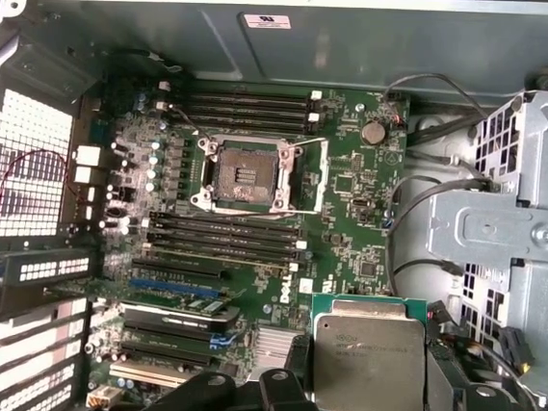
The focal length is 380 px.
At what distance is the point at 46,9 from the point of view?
26.7 centimetres

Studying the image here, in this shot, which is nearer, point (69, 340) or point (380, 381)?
point (380, 381)

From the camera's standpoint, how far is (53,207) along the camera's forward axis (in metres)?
0.351

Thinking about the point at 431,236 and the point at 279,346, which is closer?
the point at 431,236

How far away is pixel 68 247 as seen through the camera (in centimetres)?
36.8

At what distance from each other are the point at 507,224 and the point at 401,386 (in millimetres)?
174

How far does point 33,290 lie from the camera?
0.311m

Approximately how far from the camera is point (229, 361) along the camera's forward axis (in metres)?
0.365

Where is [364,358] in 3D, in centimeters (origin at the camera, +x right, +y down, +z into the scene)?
(3.4, 5.7, 14.1)

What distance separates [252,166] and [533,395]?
271 millimetres

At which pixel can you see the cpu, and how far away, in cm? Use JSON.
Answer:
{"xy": [369, 359], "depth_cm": 14.1}

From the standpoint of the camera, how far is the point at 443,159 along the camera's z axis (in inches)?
14.23

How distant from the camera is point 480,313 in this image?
0.991ft

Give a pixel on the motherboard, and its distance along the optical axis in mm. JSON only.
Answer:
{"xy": [341, 172], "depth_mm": 361}

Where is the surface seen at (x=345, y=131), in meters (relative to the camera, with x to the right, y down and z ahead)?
(0.068, -0.070, 0.363)

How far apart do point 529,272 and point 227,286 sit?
0.248m

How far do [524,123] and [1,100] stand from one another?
0.380 metres

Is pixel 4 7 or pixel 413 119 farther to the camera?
pixel 413 119

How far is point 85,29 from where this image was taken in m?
0.308
